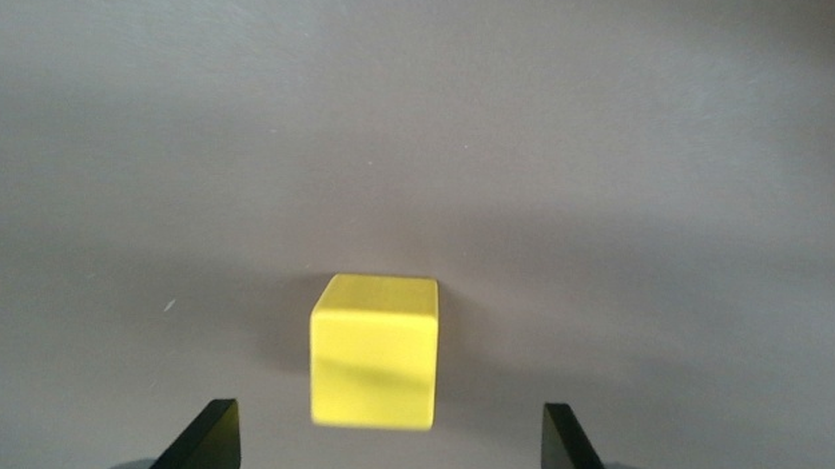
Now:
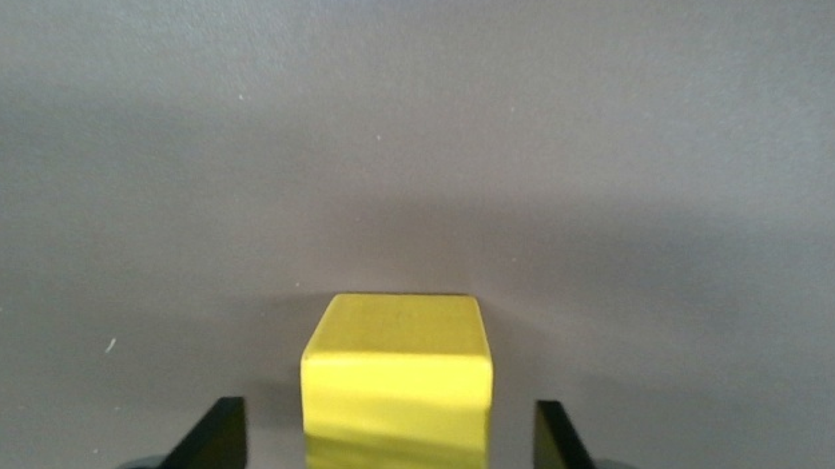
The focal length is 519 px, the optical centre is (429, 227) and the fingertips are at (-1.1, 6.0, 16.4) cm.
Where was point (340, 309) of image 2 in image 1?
[338, 284]
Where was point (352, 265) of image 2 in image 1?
[347, 253]
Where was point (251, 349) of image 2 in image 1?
[272, 312]
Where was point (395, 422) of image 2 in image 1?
[372, 358]
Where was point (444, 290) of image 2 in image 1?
[413, 274]
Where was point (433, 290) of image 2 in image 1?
[405, 274]
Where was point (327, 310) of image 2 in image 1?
[329, 284]
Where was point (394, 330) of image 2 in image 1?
[375, 298]
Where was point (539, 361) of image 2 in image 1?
[482, 329]
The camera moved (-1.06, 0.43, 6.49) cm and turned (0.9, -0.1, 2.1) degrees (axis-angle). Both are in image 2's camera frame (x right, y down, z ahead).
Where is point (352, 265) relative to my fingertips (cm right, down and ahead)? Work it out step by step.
Same point in image 1: (347, 253)
Lens distortion: small
Corrected for the turn = (347, 253) rotated by (-0.9, 0.1, -2.1) degrees = (349, 264)
Parallax in x = 349 - 352 = -3 px, too small to triangulate
Depth ≈ 17.4 cm
Right of the camera = (x - centre x) * depth / focal length = (352 - 429) * 17.4 / 519 = -2.6 cm
Down from the camera = (y - centre y) * depth / focal length = (265 - 227) * 17.4 / 519 = 1.3 cm
From the fingertips = (right, down, depth) - fingertips = (-2.6, 1.3, 17.4) - (-1.1, 6.0, 16.4) = (-1.5, -4.7, 1.0) cm
Between the fingers? no
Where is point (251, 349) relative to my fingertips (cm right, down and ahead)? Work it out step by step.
Same point in image 1: (272, 312)
Lens distortion: small
Corrected for the turn = (272, 312) rotated by (-0.9, 0.1, -2.1) degrees = (276, 326)
Parallax in x = 276 - 251 = 25 px
Pixels from centre = 276 - 429 = -153 px
Depth = (focal length * move right - pixels from centre * move ahead) / parallax = (519 * (-1.06) - (-153) * 6.49) / 25 = (-550.14 - (-992.97)) / 25 = 442.83 / 25 = 17.7 cm
Right of the camera = (x - centre x) * depth / focal length = (251 - 429) * 17.7 / 519 = -6.1 cm
Down from the camera = (y - centre y) * depth / focal length = (349 - 227) * 17.7 / 519 = 4.2 cm
From the fingertips = (right, down, depth) - fingertips = (-6.1, 4.2, 17.7) - (-1.1, 6.0, 16.4) = (-5.0, -1.8, 1.3) cm
Between the fingers? no
